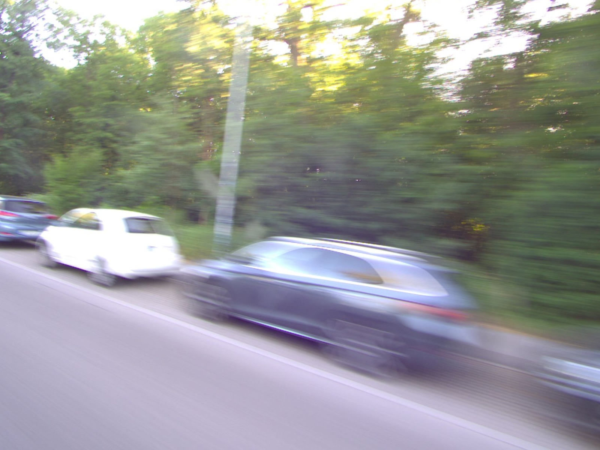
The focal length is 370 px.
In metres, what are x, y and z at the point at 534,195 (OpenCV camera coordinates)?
(5.18, -0.61, 8.20)

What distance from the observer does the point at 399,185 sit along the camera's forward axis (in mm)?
9784

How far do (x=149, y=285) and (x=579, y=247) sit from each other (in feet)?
28.9

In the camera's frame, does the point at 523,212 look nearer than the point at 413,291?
No

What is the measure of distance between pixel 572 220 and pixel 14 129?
1107 inches

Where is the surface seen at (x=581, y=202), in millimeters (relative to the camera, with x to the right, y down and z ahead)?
(5756, -446, 7624)

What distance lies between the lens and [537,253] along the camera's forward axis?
24.9 feet

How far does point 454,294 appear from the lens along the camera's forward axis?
13.7 ft

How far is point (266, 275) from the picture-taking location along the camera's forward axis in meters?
5.18

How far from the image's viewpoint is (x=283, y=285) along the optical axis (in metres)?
4.97

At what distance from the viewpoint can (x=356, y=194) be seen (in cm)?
1020

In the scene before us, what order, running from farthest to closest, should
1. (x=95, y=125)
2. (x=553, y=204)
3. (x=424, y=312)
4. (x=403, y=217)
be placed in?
(x=95, y=125), (x=403, y=217), (x=553, y=204), (x=424, y=312)

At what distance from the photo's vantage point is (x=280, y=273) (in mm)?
5094

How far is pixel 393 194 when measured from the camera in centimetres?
986

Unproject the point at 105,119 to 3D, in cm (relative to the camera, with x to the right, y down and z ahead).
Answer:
(-1425, -741, 2721)

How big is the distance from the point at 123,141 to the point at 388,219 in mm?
23622

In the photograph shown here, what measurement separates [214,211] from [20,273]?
11.4 meters

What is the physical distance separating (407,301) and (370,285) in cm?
46

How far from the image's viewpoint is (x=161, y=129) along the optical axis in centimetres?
1508

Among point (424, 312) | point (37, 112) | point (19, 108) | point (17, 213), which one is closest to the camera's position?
point (424, 312)

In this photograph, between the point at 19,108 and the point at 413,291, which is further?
the point at 19,108

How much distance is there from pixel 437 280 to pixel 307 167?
9.01 metres
